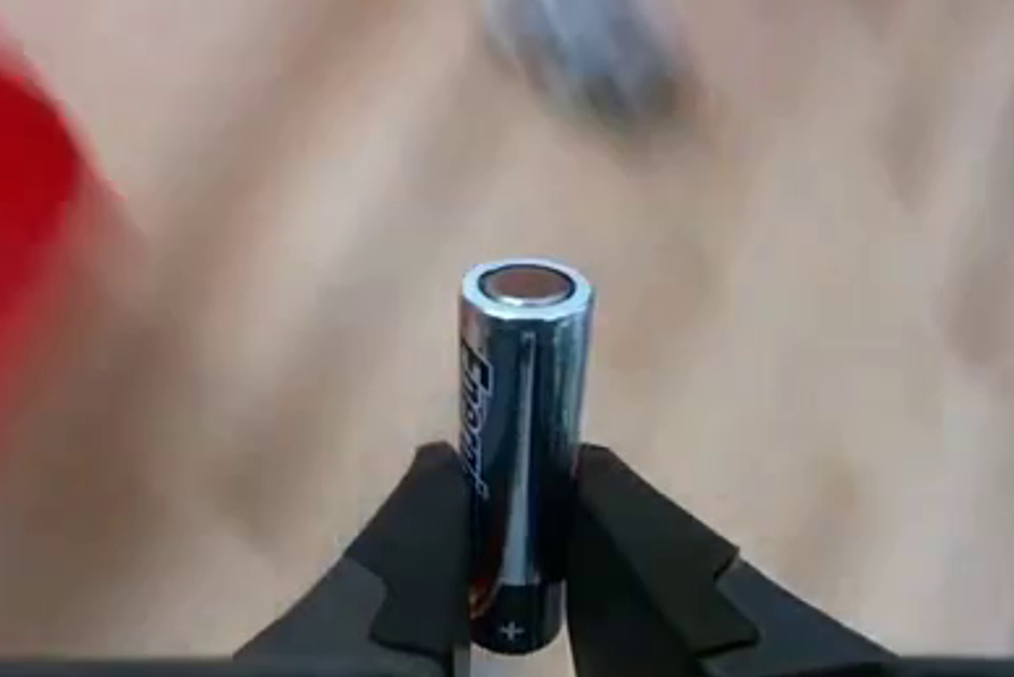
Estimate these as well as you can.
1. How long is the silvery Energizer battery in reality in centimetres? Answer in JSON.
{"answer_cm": 4}
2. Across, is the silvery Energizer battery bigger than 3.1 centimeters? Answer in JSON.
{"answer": false}
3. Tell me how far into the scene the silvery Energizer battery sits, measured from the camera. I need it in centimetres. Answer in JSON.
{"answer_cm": 9}
